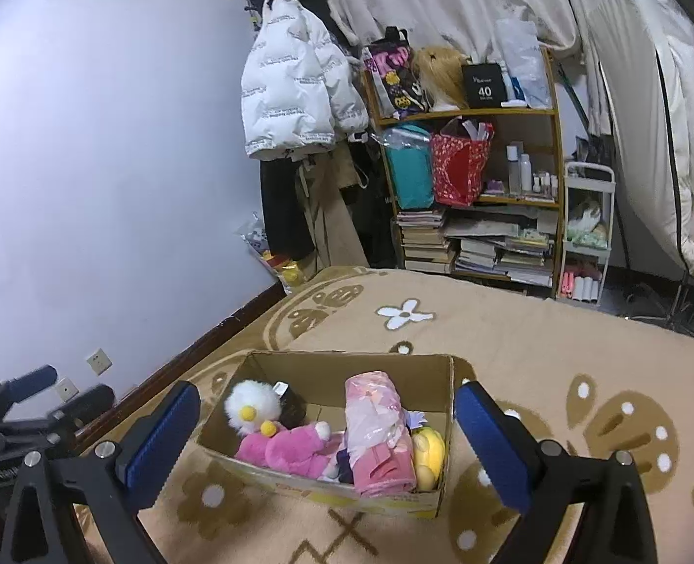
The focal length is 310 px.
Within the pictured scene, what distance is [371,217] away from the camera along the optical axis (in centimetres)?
133.1

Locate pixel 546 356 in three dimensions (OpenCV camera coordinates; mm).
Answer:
(299, 106, 374)

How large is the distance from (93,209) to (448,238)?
1401mm

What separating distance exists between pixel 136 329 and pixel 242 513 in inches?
41.45

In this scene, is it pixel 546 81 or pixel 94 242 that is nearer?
pixel 546 81

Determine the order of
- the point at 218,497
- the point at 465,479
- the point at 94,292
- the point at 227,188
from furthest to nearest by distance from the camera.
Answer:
the point at 227,188 > the point at 94,292 > the point at 218,497 > the point at 465,479

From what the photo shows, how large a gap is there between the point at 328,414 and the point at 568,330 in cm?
40.4

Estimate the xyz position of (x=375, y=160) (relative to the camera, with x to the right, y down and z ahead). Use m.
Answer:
(0.134, -0.544, 1.293)

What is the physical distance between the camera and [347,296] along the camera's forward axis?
656 millimetres

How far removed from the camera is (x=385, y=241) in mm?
1388

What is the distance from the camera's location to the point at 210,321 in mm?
1293

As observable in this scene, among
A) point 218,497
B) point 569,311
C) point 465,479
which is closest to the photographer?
point 465,479

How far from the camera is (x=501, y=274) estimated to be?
1103 millimetres

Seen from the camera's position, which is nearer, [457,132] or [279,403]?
[279,403]

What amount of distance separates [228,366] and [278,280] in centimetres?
104.6

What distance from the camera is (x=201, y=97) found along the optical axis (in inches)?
41.23

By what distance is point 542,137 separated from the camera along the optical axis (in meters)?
0.929

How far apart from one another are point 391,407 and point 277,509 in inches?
7.81

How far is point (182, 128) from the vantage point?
1.021 metres

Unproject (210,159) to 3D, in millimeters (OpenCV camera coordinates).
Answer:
(-578, -535, 1149)

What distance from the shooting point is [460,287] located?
57.7cm

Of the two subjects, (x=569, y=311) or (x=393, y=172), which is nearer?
(x=569, y=311)

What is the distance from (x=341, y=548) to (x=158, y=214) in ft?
4.027
